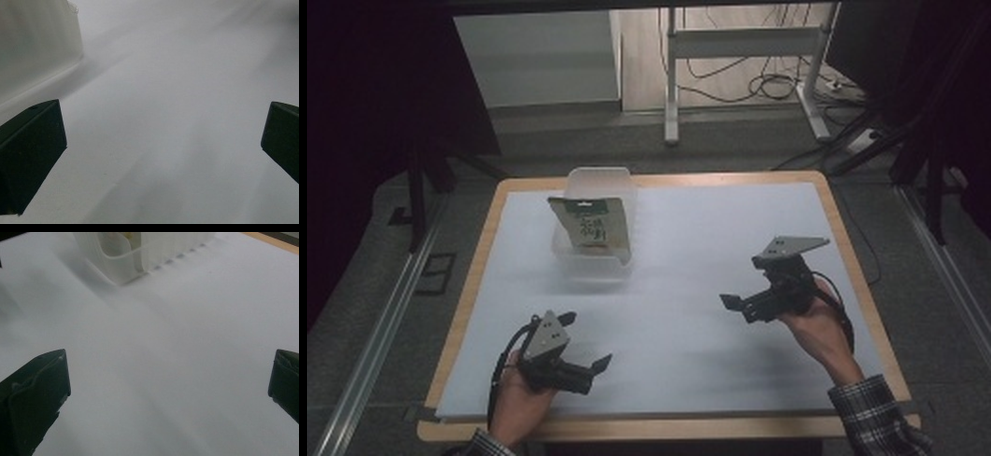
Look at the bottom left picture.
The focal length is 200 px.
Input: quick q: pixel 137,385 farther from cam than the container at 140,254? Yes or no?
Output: no
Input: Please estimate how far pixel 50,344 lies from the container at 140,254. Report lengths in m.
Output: 0.166 m
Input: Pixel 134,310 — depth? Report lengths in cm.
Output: 27.4 cm
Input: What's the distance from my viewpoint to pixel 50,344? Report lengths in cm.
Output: 25.1 cm
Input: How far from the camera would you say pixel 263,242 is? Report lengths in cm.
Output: 34.8 cm
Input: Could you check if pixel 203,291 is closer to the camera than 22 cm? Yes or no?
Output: no
